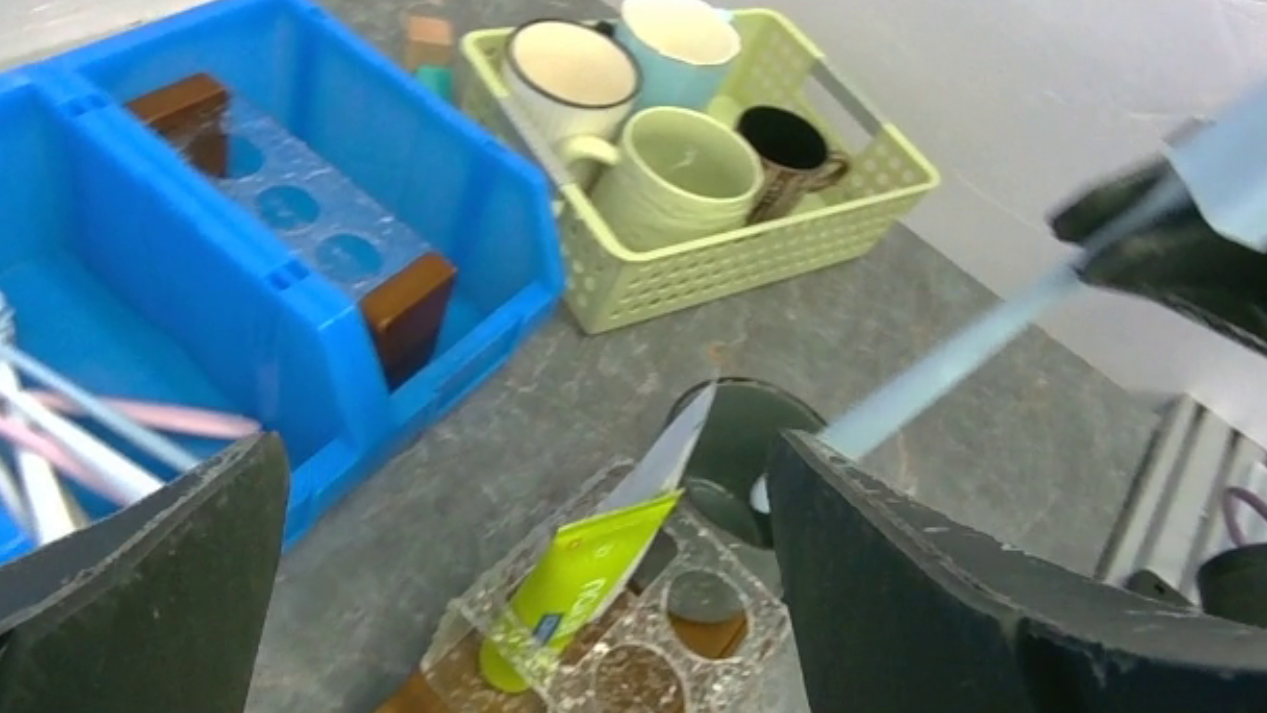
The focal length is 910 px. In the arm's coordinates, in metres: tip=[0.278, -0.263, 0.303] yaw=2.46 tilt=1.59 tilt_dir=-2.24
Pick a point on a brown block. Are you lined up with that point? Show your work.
Brown block: at (184, 109)
Going straight down, the gripper lands: below the picture
Offset right in the picture ~ -0.142 m
Offset up in the picture ~ 0.323 m
Picture right, in the arm's axes = (cos(yaw), sin(yaw)) = (cos(2.46), sin(2.46)) = (-0.777, 0.630)
Picture up, in the arm's axes = (-sin(yaw), cos(yaw)) = (-0.630, -0.777)
Move = offset right * picture right + offset up * picture up = -0.142 * (-0.777, 0.630) + 0.323 * (-0.630, -0.777) = (-0.093, -0.340) m
Goal = tip + move = (0.278, -0.263) + (-0.093, -0.340) = (0.185, -0.603) m
Distance to move = sqrt((-0.093)**2 + (-0.340)**2) = 0.352 m
Lined up (within 0.02 m)? 0.352 >= 0.02, so no
